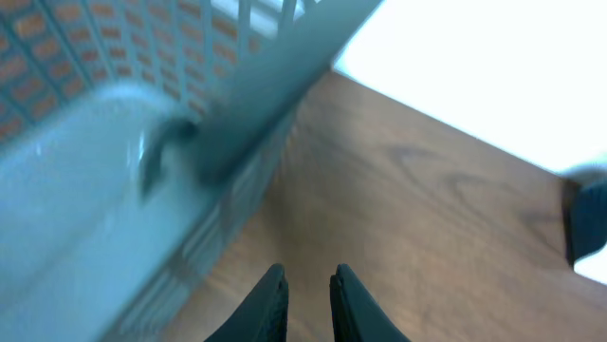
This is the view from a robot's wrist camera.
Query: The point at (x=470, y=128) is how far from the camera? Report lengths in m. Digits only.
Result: 0.461
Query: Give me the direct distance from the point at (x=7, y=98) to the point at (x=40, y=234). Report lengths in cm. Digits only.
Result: 12.6
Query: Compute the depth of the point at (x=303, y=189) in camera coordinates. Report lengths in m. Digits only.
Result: 0.371
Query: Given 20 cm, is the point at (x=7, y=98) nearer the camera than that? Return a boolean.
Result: False
